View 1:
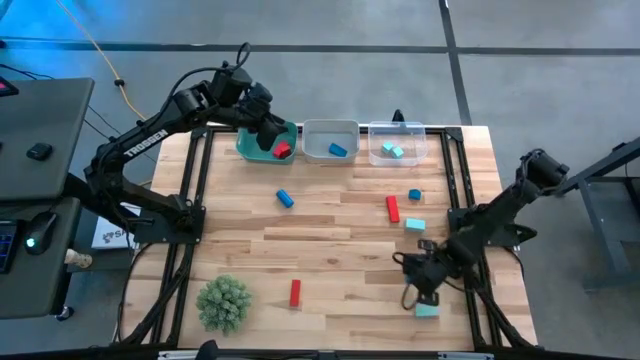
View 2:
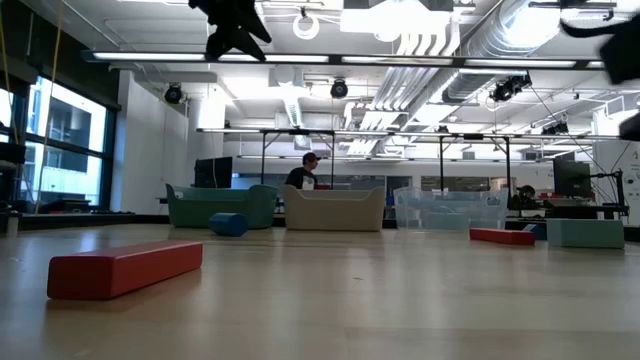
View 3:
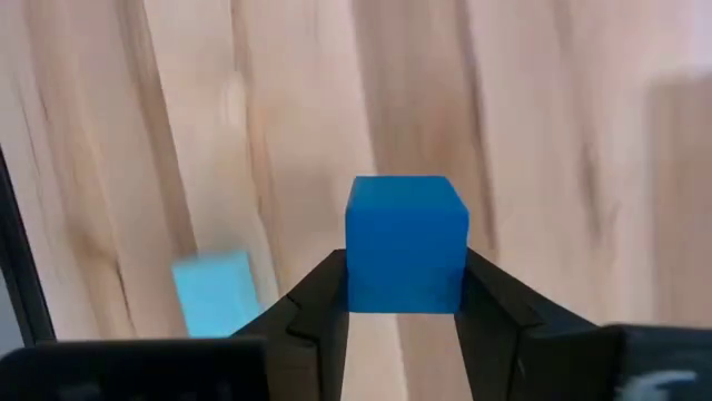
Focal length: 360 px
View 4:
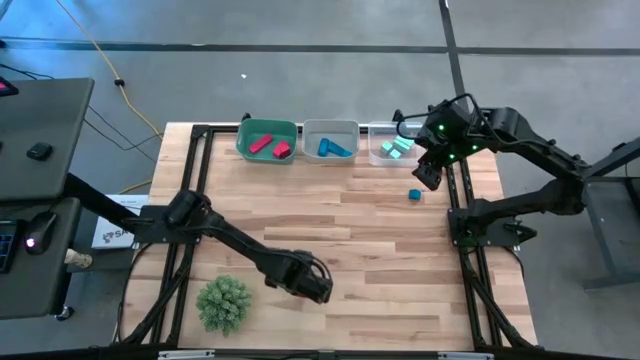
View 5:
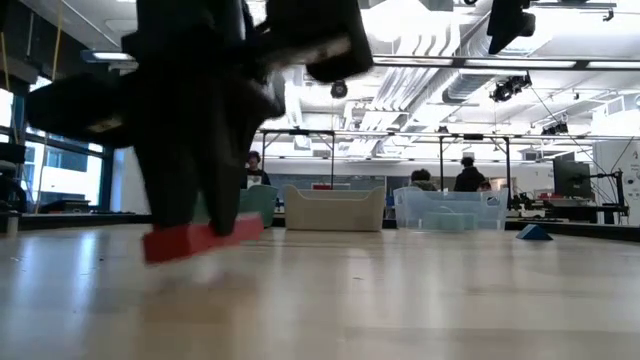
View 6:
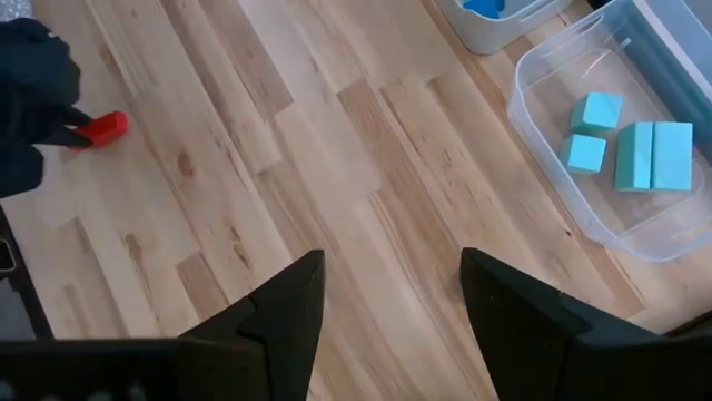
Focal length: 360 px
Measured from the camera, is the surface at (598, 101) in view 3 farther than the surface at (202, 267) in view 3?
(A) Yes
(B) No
(B)
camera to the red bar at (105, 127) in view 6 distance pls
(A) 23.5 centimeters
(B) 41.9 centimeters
(B)
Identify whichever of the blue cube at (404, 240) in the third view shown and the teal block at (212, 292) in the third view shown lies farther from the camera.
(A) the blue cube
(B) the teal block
(B)
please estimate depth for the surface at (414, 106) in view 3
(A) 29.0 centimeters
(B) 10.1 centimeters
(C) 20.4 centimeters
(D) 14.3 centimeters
(D)
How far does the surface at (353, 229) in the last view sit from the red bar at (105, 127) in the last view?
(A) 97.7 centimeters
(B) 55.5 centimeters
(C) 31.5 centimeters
(C)
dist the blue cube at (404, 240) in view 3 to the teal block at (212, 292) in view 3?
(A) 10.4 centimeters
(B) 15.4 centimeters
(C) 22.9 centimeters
(A)
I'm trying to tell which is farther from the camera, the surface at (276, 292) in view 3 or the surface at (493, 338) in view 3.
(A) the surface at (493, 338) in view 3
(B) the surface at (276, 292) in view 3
(B)
